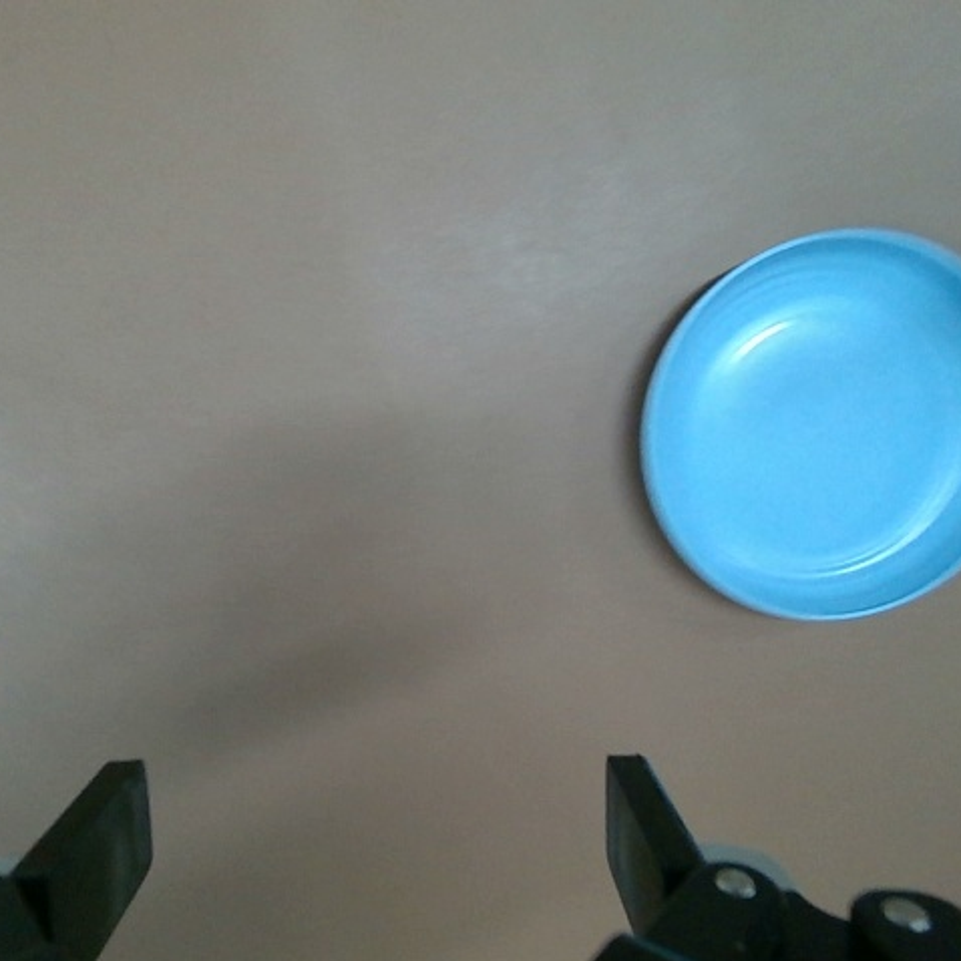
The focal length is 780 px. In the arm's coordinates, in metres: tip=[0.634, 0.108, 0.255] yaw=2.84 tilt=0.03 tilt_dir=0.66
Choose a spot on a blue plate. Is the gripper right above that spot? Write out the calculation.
Blue plate: pixel (839, 431)
Going straight down, the gripper lands at: (412, 530)
Error right in the picture ≈ 0.227 m
Error up in the picture ≈ 0.050 m
Picture right, in the arm's axes = (cos(yaw), sin(yaw)) = (cos(2.84), sin(2.84)) = (-0.955, 0.297)
Picture up, in the arm's axes = (-sin(yaw), cos(yaw)) = (-0.297, -0.955)
Move = error right · picture right + error up · picture up = 0.227 · (-0.955, 0.297) + 0.050 · (-0.297, -0.955) = (-0.232, 0.020) m
Target = tip + move = (0.634, 0.108) + (-0.232, 0.020) = (0.402, 0.128) m
Distance to move = √((-0.232)² + 0.020²) = 0.233 m
Lined up (within 0.02 m)? 0.233 ≥ 0.02, so no
